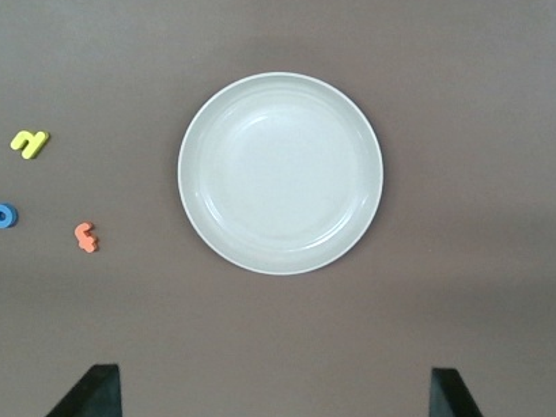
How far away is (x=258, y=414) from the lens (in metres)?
0.592

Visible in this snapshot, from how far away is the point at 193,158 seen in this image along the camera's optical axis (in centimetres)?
52.2

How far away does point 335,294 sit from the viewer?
556 mm

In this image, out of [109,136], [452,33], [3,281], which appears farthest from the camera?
[3,281]

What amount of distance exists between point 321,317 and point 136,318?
199 mm

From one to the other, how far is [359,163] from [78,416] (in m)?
0.416

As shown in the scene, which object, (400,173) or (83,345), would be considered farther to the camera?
(83,345)

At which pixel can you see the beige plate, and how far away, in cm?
(279, 173), 52.9 cm

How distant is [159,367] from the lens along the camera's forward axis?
0.591 meters

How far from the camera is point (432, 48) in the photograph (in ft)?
1.629

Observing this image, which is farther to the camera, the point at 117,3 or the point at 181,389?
the point at 181,389

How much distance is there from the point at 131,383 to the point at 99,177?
0.231 metres

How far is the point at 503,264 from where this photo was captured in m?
0.533

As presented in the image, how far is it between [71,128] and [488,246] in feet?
1.455

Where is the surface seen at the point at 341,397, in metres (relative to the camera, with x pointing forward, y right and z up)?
(0.579, 0.071, -0.207)

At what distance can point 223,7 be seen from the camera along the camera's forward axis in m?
0.506

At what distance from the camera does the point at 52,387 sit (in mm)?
607

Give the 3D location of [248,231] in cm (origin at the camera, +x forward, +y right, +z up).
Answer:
(54.3, -3.0, -2.3)
